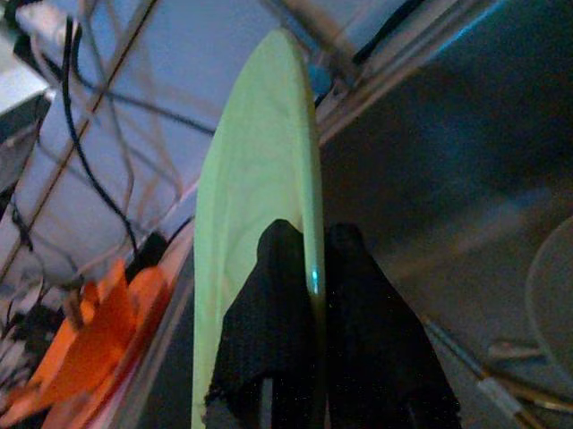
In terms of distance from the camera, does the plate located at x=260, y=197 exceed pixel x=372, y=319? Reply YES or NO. YES.
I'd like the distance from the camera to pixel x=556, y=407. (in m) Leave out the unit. 0.239
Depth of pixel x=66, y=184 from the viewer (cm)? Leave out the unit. 53.7
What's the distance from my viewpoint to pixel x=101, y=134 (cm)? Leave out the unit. 45.9
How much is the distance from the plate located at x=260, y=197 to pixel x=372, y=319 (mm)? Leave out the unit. 110
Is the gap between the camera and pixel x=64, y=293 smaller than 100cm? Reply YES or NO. YES.
